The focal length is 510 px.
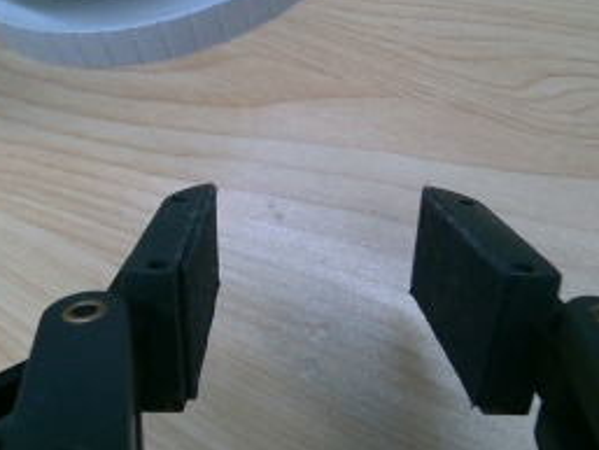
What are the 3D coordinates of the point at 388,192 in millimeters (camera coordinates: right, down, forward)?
(24, -9, 140)

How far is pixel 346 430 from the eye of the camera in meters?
0.110

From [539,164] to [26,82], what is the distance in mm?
171

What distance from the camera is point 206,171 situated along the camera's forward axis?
0.489ft

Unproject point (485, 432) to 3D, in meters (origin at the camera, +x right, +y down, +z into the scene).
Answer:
(0.039, 0.043, 0.108)

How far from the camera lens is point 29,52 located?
0.181m

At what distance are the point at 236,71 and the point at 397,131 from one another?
5.9 centimetres

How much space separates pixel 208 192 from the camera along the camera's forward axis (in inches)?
3.92

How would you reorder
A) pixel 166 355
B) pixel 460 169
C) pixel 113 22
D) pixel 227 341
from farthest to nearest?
pixel 113 22, pixel 460 169, pixel 227 341, pixel 166 355

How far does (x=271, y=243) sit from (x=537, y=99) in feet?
0.298

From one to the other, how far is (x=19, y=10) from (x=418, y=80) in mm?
143

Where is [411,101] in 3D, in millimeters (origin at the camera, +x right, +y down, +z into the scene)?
(34, -38, 156)

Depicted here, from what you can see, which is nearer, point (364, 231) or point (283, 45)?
point (364, 231)

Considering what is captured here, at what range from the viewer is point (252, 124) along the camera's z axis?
0.157m

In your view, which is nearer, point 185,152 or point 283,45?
point 185,152

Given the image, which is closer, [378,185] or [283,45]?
[378,185]

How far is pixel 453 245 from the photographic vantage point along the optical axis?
0.088 m

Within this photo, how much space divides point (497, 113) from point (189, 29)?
0.103 metres

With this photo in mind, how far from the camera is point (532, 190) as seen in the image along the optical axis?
0.137 metres

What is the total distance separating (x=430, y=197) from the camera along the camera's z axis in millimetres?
98

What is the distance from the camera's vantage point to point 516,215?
0.438 feet

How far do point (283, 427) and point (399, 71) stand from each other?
113 mm

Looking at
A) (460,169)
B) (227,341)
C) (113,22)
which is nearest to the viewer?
(227,341)
